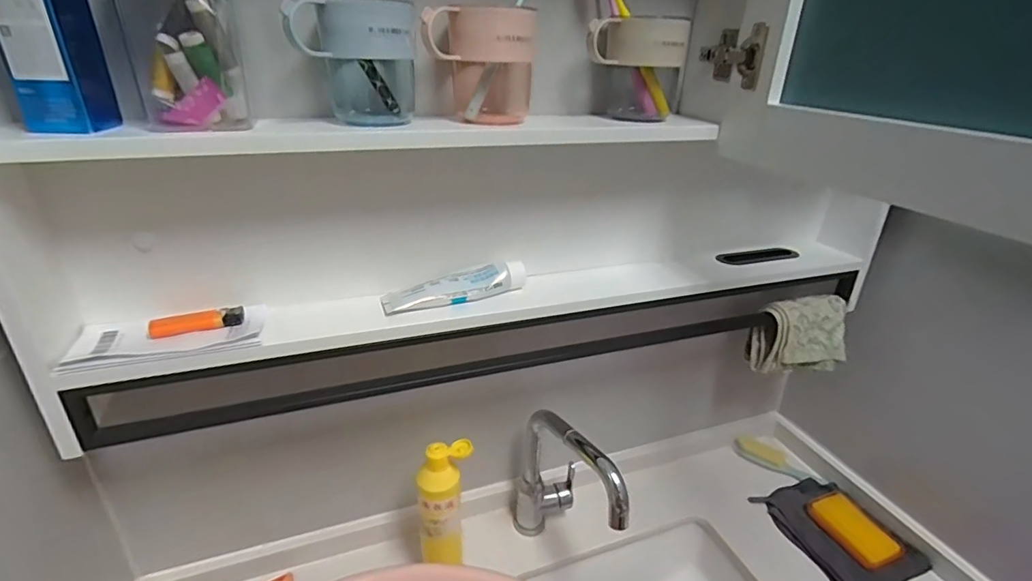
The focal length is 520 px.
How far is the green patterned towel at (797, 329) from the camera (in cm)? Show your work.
Endpoints: (747, 336), (844, 336)
True size ≈ 14.4 cm
Size in pixels = 844 − 747 = 97 px
Depth = focal length × true size ÷ size in pixels = 520 × 14.4 ÷ 97 = 77.2 cm
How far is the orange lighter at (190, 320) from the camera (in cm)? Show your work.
Endpoints: (147, 330), (245, 314)
True size ≈ 9.7 cm
Size in pixels = √((245 − 147)² + (330 − 314)²) = 99 px
Depth = focal length × true size ÷ size in pixels = 520 × 9.7 ÷ 99 = 50.9 cm
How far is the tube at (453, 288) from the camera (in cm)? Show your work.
Endpoints: (382, 308), (525, 271)
True size ≈ 16.7 cm
Size in pixels = √((525 − 382)² + (308 − 271)²) = 148 px
Depth = focal length × true size ÷ size in pixels = 520 × 16.7 ÷ 148 = 58.7 cm
